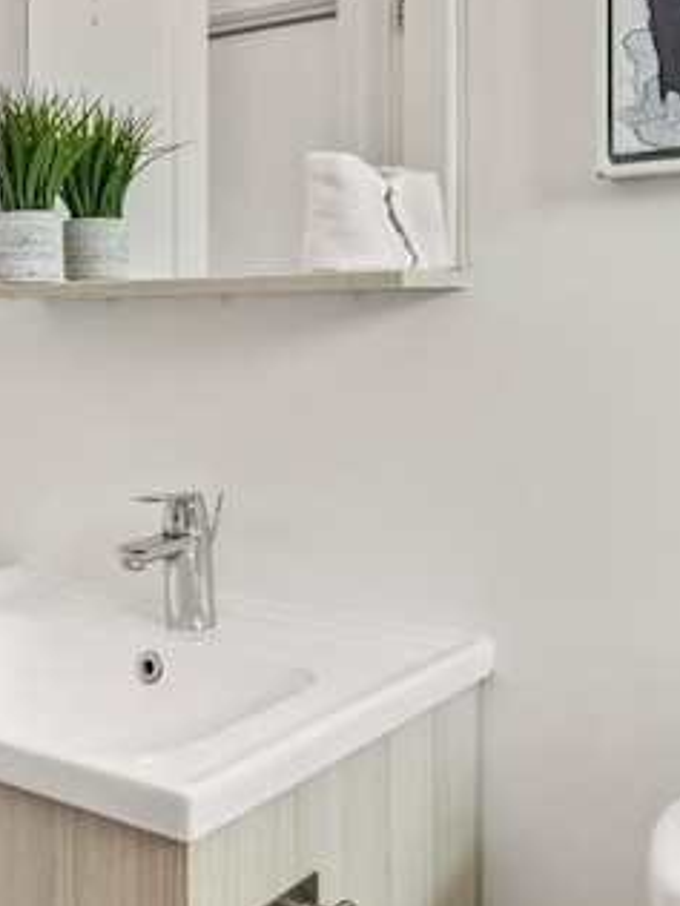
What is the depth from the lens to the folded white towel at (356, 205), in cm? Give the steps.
Edges: (350, 154), (350, 274)
Physical size parallel to the image plane ≈ 11.9 cm
Size in pixels = 274 - 154 = 120 px
Focal length ≈ 1280 px
Distance from the camera = focal length · physical size / size in pixels = 1280 · 11.9 / 120 = 126.9 cm
